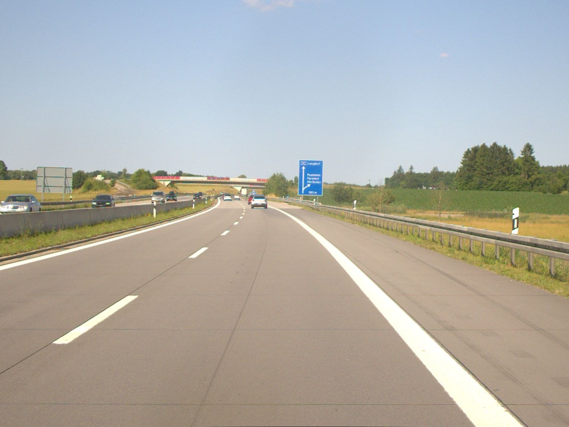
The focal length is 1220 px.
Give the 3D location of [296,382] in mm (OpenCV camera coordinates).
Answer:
(97, 1387, 10080)

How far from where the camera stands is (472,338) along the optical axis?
516 inches

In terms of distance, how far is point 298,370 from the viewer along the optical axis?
10717mm

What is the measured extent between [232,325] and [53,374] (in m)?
4.14

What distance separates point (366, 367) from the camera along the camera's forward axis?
35.6 feet

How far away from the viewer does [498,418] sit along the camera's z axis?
8.63m

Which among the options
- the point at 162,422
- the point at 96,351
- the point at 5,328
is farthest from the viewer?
the point at 5,328

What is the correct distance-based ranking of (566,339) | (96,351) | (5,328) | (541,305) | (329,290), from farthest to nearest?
(329,290)
(541,305)
(5,328)
(566,339)
(96,351)

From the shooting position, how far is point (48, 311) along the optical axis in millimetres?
15972

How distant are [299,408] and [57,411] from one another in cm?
171

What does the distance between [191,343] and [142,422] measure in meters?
4.27

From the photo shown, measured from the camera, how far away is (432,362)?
11118mm

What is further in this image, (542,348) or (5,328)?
(5,328)

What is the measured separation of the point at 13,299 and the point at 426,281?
7483 mm

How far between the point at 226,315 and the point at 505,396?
684 centimetres

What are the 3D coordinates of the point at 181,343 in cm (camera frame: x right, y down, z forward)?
(-105, 132, 1246)

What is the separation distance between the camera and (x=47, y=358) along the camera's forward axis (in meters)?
11.4

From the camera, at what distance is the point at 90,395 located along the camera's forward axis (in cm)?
928

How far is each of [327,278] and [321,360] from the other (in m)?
10.9

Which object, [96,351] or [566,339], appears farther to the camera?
[566,339]

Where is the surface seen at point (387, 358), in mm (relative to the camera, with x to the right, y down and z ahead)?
(972, 1349, 11442)

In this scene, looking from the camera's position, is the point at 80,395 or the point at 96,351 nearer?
the point at 80,395

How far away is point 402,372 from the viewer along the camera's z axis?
1060cm
